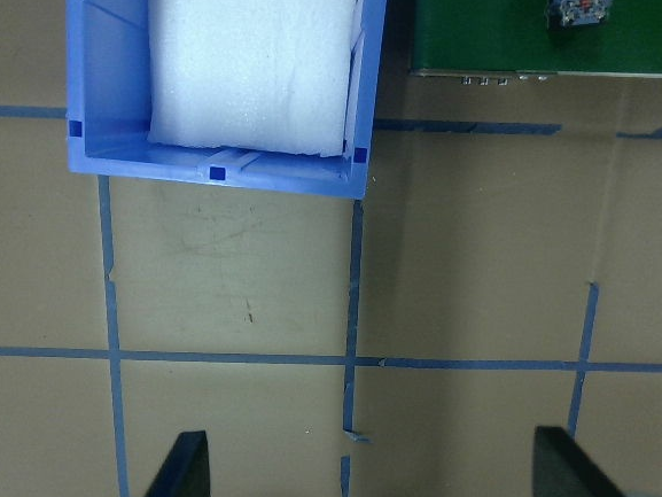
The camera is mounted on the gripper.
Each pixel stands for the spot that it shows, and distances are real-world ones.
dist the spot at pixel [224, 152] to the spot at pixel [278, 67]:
8.4 centimeters
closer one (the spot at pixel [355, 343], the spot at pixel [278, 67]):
the spot at pixel [278, 67]
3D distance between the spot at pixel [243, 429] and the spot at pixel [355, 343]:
15.3 centimeters
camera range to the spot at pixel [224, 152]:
44.0 centimeters
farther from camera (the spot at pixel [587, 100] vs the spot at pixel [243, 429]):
the spot at pixel [243, 429]
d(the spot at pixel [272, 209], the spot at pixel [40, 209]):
22.0 centimeters
